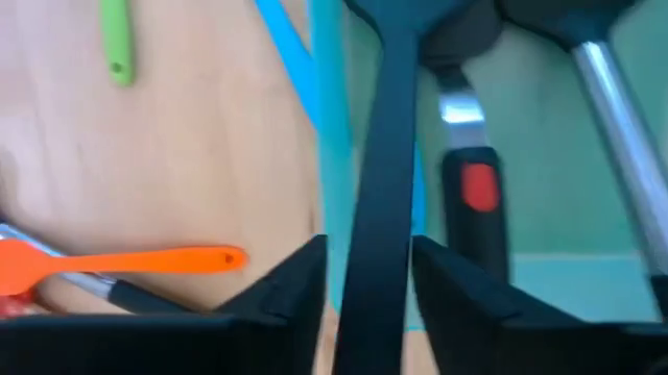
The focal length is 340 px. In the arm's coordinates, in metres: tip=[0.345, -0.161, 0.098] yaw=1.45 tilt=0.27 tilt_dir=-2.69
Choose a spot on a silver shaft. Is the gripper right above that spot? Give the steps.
Silver shaft: at (634, 155)
Going straight down, the gripper lands at: (368, 249)
Offset right in the picture ≈ 0.112 m
Offset up in the picture ≈ 0.029 m
Picture right, in the arm's axes = (cos(yaw), sin(yaw)) = (cos(1.45), sin(1.45)) = (0.121, 0.993)
Picture up, in the arm's axes = (-sin(yaw), cos(yaw)) = (-0.993, 0.121)
Move = offset right · picture right + offset up · picture up = 0.112 · (0.121, 0.993) + 0.029 · (-0.993, 0.121) = (-0.015, 0.115) m
New position = tip + move = (0.345, -0.161) + (-0.015, 0.115) = (0.330, -0.046) m
Length of the move = √((-0.015)² + 0.115²) = 0.116 m
Lined up (within 0.02 m)? 0.116 ≥ 0.02, so no
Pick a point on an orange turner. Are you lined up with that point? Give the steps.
Orange turner: at (26, 265)
Going straight down, the gripper lands at: (368, 249)
Offset right in the picture ≈ -0.246 m
Offset up in the picture ≈ -0.048 m
Picture right, in the arm's axes = (cos(yaw), sin(yaw)) = (cos(1.45), sin(1.45)) = (0.121, 0.993)
Picture up, in the arm's axes = (-sin(yaw), cos(yaw)) = (-0.993, 0.121)
Move = offset right · picture right + offset up · picture up = -0.246 · (0.121, 0.993) + (-0.048) · (-0.993, 0.121) = (0.018, -0.250) m
New position = tip + move = (0.345, -0.161) + (0.018, -0.250) = (0.363, -0.411) m
Length of the move = √(0.018² + (-0.250)²) = 0.251 m
Lined up (within 0.02 m)? 0.251 ≥ 0.02, so no
